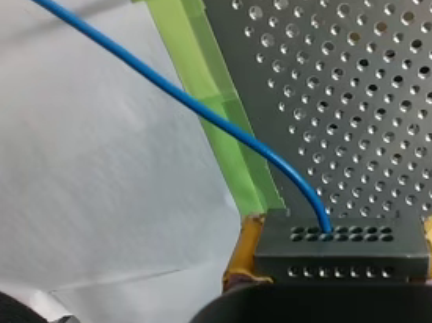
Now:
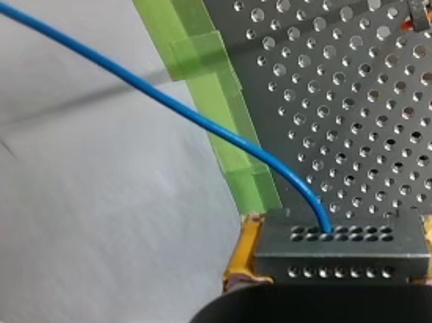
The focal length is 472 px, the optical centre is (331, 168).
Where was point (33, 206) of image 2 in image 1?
out of view
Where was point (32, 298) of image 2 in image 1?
[6, 248]
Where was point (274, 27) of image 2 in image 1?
out of view
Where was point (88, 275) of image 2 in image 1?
[62, 221]
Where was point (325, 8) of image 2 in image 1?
out of view
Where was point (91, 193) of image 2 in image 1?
[58, 132]
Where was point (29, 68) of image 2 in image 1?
out of view
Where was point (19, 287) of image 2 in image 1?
out of view
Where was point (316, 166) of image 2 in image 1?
[288, 93]
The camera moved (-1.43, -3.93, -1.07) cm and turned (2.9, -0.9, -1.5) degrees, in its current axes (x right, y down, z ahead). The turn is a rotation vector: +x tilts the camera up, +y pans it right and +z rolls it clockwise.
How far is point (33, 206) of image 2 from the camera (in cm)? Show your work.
In image 1: out of view, so can't triangulate
Depth ~ 44.8 cm
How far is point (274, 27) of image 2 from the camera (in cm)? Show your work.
In image 1: out of view, so can't triangulate
Depth ~ 33.8 cm
